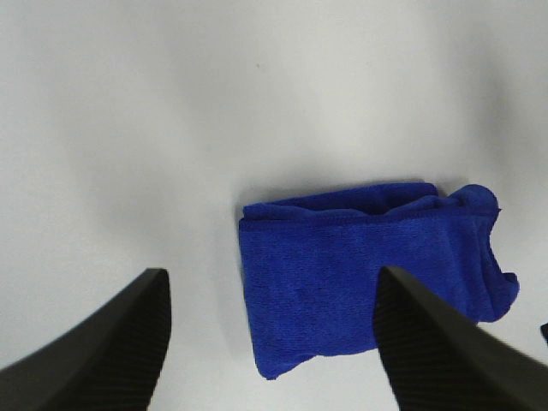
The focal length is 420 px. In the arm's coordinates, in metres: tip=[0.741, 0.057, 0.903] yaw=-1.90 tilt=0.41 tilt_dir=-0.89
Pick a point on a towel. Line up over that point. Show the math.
Towel: at (368, 277)
Going straight down, the gripper lands at: (209, 228)
Offset right in the image ≈ 0.094 m
Offset up in the image ≈ -0.026 m
Image right, in the arm's axes = (cos(yaw), sin(yaw)) = (cos(-1.90), sin(-1.90)) = (-0.323, -0.946)
Image up, in the arm's axes = (-sin(yaw), cos(yaw)) = (0.946, -0.323)
Move = offset right * image right + offset up * image up = 0.094 * (-0.323, -0.946) + (-0.026) * (0.946, -0.323) = (-0.055, -0.081) m
New position = tip + move = (0.741, 0.057) + (-0.055, -0.081) = (0.686, -0.024) m
Length of the move = sqrt((-0.055)^2 + (-0.081)^2) = 0.098 m
Lined up already (within 0.02 m)? 0.098 >= 0.02, so no
